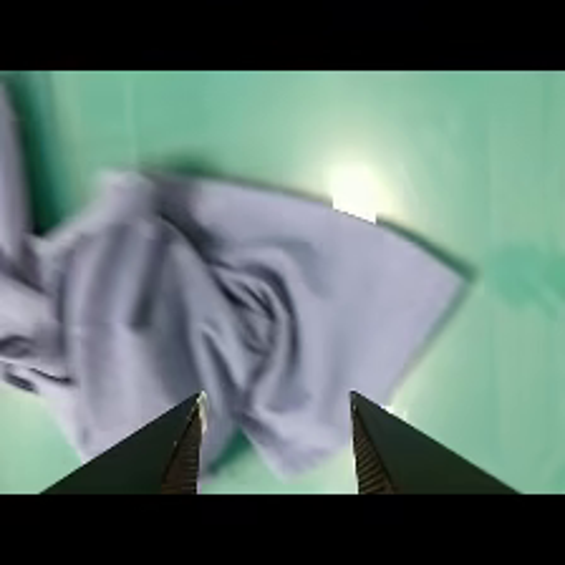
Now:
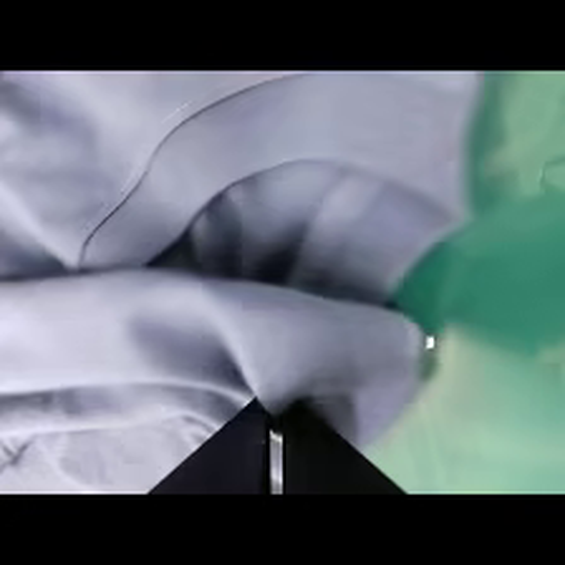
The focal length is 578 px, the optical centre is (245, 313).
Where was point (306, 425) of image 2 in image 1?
on the gripper
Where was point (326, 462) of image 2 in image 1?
on the gripper
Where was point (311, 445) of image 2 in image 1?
on the gripper
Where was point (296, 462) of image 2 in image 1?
on the gripper
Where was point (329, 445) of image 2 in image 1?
on the gripper
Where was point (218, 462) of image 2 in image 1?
on the gripper
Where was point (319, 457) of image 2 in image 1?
on the gripper
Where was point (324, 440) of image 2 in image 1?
on the gripper
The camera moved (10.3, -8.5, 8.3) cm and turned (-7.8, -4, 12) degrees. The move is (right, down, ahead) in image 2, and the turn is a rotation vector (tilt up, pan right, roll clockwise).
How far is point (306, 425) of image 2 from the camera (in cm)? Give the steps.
Same point in image 1: it moves with the camera, so can't triangulate
Estimated depth ≈ 16.4 cm
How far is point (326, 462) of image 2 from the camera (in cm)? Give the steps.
Same point in image 1: it moves with the camera, so can't triangulate
Estimated depth ≈ 14.0 cm
